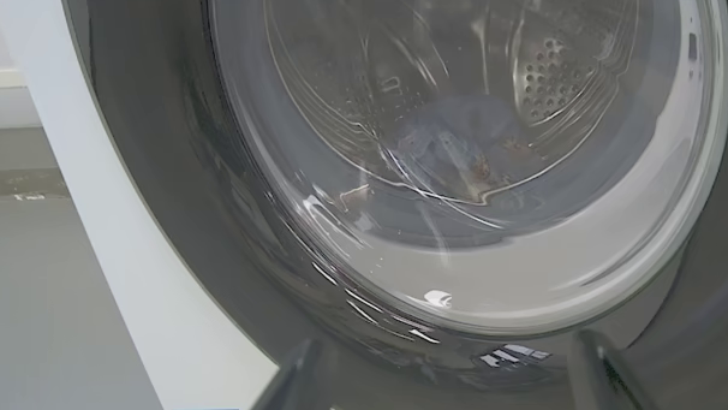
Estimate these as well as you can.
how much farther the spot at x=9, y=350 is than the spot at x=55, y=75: 17 inches
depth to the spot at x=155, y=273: 19 inches
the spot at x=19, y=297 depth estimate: 38 inches
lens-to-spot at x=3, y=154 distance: 47 inches
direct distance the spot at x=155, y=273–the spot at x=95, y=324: 18 inches
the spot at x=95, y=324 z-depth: 35 inches
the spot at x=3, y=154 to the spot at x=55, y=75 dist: 36 inches
